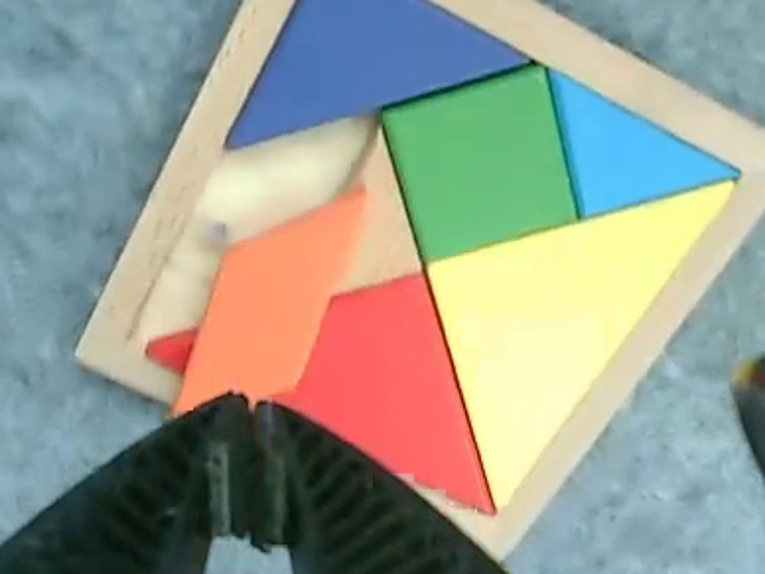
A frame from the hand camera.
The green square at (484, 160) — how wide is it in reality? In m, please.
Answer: 0.04 meters.
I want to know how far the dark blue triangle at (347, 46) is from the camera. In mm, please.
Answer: 184 millimeters.
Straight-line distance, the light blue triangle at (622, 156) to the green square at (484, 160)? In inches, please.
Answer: 1 inch.
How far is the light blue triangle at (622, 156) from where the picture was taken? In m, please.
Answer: 0.19 meters.
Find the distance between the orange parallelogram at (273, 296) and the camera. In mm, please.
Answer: 204 millimeters.
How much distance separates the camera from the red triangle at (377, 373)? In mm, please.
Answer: 209 millimeters.
